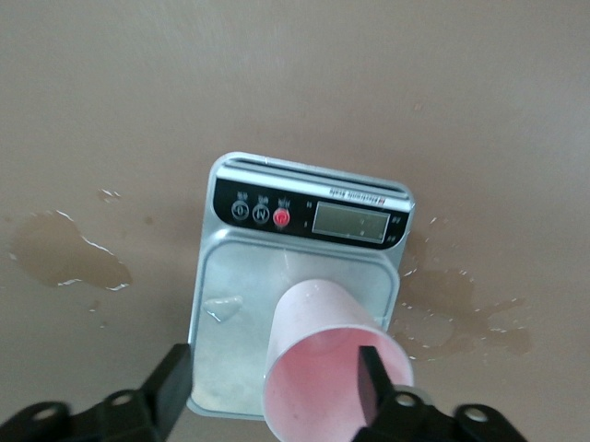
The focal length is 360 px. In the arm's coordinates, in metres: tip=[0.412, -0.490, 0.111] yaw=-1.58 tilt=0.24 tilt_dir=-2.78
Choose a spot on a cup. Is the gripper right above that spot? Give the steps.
Cup: pixel (314, 323)
Where the gripper would land: (274, 348)
Error right in the picture ≈ 0.020 m
Error up in the picture ≈ 0.008 m
Picture right, in the arm's axes = (cos(yaw), sin(yaw)) = (cos(-1.58), sin(-1.58)) = (-0.009, -1.000)
Picture up, in the arm's axes = (-sin(yaw), cos(yaw)) = (1.000, -0.009)
Move = error right × picture right + error up × picture up = 0.020 × (-0.009, -1.000) + 0.008 × (1.000, -0.009) = (0.008, -0.020) m
Goal = tip + move = (0.412, -0.490) + (0.008, -0.020) = (0.420, -0.510) m
Length of the move = √(0.008² + (-0.020)²) = 0.022 m
Lined up (within 0.02 m)? 0.022 ≥ 0.02, so no
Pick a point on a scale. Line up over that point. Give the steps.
Scale: pixel (238, 318)
Where the gripper would land: (274, 348)
Error right in the picture ≈ -0.026 m
Error up in the picture ≈ -0.032 m, after correcting for the viewing angle (in raw pixels, the point is above the landing spot)
Picture right, in the arm's axes = (cos(yaw), sin(yaw)) = (cos(-1.58), sin(-1.58)) = (-0.009, -1.000)
Picture up, in the arm's axes = (-sin(yaw), cos(yaw)) = (1.000, -0.009)
Move = error right × picture right + error up × picture up = -0.026 × (-0.009, -1.000) + (-0.032) × (1.000, -0.009) = (-0.032, 0.026) m
Goal = tip + move = (0.412, -0.490) + (-0.032, 0.026) = (0.380, -0.464) m
Length of the move = √((-0.032)² + 0.026²) = 0.041 m
Lined up already (within 0.02 m)? 0.041 ≥ 0.02, so no
